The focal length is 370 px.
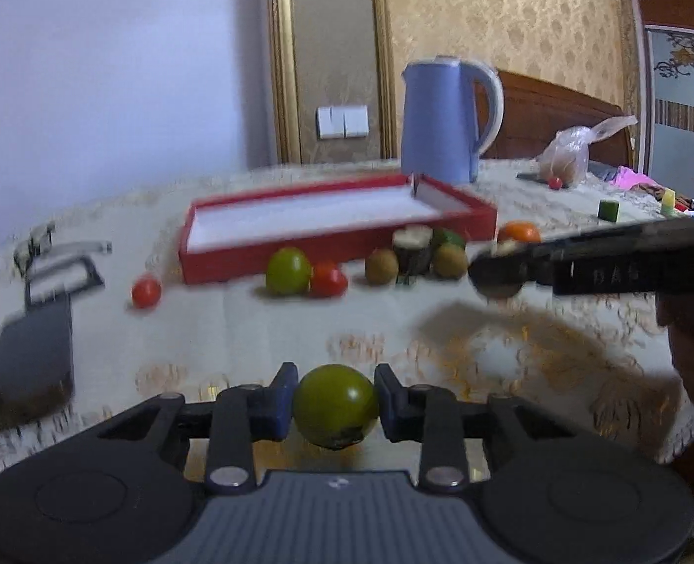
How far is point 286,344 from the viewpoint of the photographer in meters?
0.220

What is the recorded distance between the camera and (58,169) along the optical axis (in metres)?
0.793

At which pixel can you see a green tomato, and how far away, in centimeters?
[336,405], 12.1 centimeters

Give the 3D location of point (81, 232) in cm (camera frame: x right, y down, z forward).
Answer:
(-43.6, -8.2, 48.6)

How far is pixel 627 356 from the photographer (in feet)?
0.598

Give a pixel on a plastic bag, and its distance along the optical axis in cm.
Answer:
(572, 151), 58.0 cm

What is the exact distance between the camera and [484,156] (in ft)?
4.277

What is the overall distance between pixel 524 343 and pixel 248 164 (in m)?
1.058

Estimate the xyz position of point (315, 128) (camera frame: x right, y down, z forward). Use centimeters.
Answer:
(-9.3, -46.9, 105.0)

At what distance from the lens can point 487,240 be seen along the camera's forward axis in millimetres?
369

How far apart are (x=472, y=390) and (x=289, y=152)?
3.242 feet

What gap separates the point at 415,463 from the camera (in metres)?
0.140

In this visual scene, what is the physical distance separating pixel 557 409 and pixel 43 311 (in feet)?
1.270

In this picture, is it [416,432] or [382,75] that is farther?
[382,75]

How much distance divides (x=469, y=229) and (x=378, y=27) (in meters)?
1.012

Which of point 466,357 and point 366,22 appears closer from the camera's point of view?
point 466,357

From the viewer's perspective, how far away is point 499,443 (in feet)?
0.239

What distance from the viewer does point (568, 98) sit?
1493mm

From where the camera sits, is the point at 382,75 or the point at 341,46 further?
the point at 382,75
